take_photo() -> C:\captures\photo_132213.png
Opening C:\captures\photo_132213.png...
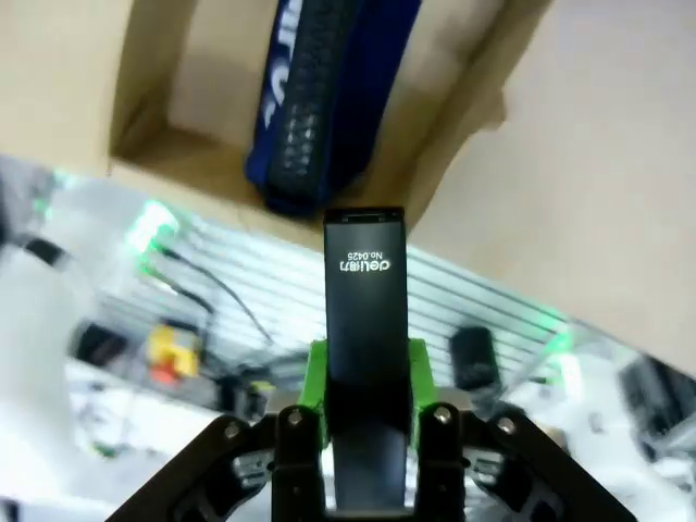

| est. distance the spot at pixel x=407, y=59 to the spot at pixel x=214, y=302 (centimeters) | 48 |
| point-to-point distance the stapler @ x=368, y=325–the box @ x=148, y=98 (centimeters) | 20 |
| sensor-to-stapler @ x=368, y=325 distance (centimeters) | 13 |
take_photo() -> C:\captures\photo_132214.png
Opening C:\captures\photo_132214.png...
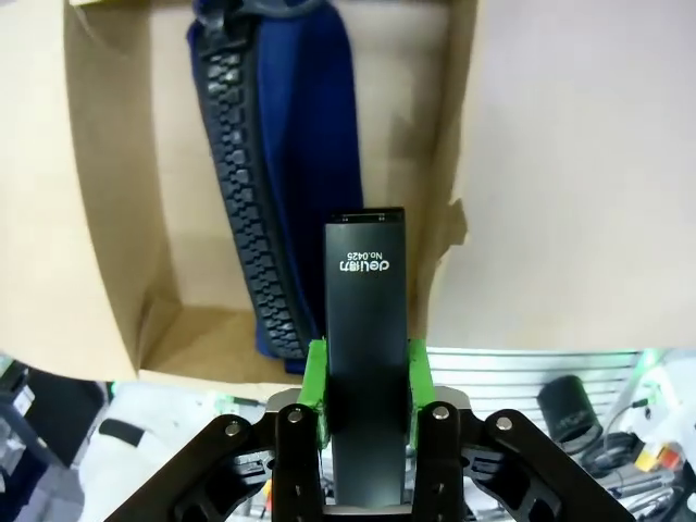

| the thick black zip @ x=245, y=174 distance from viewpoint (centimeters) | 15 |
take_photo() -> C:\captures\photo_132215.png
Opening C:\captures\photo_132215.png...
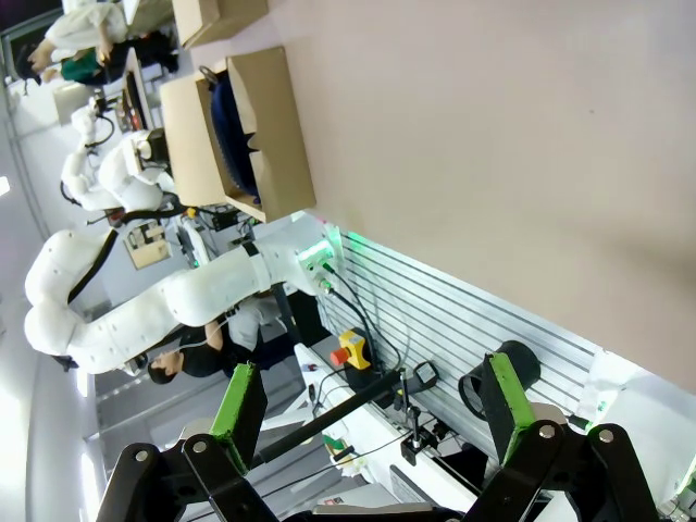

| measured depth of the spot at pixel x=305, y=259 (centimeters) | 89 |
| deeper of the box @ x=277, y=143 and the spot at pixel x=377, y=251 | spot at pixel x=377, y=251 |
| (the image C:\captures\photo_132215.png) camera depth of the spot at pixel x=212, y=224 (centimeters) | 228 |
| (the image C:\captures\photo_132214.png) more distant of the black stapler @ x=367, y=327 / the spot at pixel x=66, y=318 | spot at pixel x=66, y=318 |
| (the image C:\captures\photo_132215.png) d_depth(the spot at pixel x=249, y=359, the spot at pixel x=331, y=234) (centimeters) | 223 |
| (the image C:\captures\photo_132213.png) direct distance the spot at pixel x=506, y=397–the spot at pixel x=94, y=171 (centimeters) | 78 |
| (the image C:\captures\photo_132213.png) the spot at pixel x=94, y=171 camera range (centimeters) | 19 |
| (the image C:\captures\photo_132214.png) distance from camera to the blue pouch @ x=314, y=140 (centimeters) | 18 |
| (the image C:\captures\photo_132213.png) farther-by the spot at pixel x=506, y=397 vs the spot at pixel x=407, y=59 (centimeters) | 50 |
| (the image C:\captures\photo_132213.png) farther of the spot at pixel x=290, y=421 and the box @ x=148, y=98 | box @ x=148, y=98 |
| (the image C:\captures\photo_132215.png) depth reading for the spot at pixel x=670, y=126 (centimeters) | 17 |
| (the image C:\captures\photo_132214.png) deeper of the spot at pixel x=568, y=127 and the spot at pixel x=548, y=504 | spot at pixel x=568, y=127 |
